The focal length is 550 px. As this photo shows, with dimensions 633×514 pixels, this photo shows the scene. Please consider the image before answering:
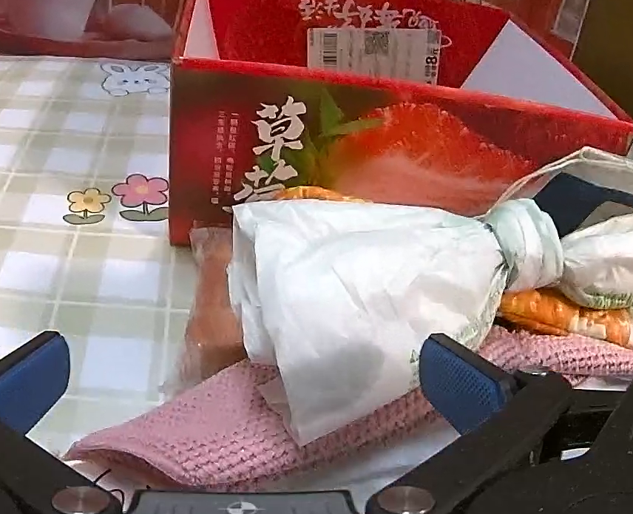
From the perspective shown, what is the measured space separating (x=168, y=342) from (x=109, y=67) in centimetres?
35.1

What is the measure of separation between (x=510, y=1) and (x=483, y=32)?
20.7 centimetres

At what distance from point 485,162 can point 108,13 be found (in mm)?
513

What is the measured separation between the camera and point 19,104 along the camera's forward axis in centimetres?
42.8

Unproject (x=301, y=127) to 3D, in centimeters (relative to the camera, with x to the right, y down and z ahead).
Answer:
(-0.8, -6.9, 29.5)

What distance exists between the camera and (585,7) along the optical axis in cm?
63.3

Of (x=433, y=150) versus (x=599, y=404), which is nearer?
(x=599, y=404)

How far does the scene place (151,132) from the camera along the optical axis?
0.43 metres

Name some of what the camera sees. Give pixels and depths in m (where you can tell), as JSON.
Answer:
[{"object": "open red strawberry box", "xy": [373, 159], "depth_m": 0.314}, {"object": "orange patterned cloth", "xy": [572, 318]}, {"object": "knotted white plastic bag", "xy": [373, 285]}, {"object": "pink knitted cloth", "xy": [254, 433]}]

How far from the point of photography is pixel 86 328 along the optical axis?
0.926 ft

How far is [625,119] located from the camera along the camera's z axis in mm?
324

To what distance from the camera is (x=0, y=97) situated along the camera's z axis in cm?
43.3

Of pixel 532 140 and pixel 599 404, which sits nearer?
pixel 599 404

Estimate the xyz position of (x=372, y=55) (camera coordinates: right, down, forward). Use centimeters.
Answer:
(5.4, -18.2, 48.5)

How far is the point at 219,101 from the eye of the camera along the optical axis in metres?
0.28

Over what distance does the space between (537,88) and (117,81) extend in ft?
1.25

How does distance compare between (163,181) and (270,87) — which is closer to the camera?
(270,87)

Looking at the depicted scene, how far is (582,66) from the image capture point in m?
0.69
